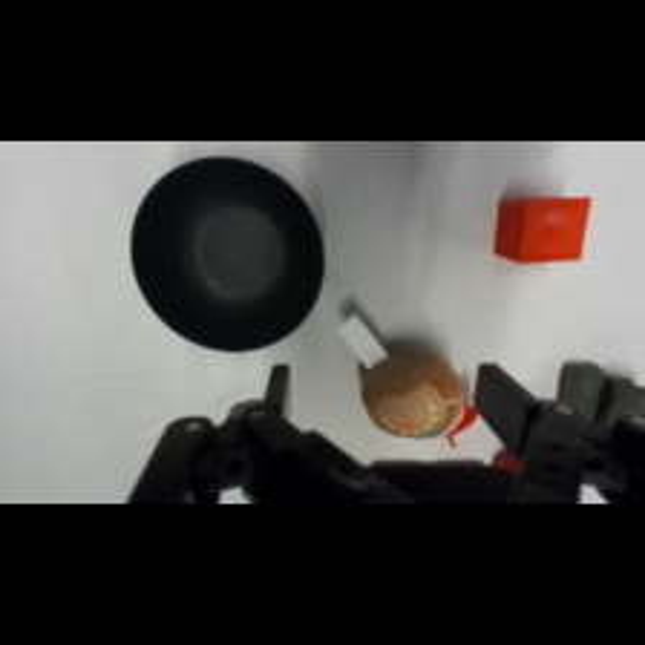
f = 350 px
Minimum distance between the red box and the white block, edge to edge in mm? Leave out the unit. 146
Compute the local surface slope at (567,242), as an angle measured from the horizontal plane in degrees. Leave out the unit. 5
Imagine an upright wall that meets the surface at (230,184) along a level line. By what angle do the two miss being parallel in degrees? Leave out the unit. 23
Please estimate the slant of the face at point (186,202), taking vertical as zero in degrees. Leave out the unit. 23
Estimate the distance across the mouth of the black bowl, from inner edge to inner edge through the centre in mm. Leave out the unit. 165
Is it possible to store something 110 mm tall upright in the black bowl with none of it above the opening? no
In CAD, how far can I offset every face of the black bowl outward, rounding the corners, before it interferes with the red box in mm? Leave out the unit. 174
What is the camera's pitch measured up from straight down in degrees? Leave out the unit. 17
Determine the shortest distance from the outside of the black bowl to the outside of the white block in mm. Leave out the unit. 41
